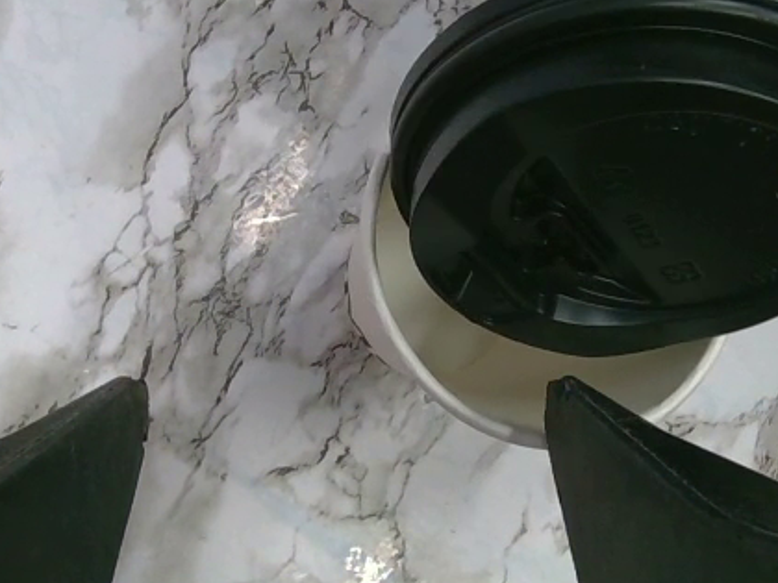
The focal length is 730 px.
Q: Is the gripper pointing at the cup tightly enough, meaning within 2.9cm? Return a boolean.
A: false
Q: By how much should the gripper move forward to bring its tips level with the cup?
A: roughly 1.9cm
